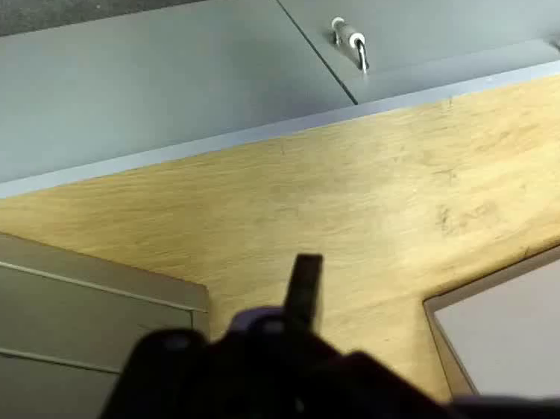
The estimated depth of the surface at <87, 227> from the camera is 19.0 in.
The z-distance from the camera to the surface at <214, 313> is 21.4 in.
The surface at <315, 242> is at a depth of 20.5 in.
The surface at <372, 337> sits 23.2 in from the camera.
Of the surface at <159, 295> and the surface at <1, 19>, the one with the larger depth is the surface at <1, 19>.
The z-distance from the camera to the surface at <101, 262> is 19.3 in.
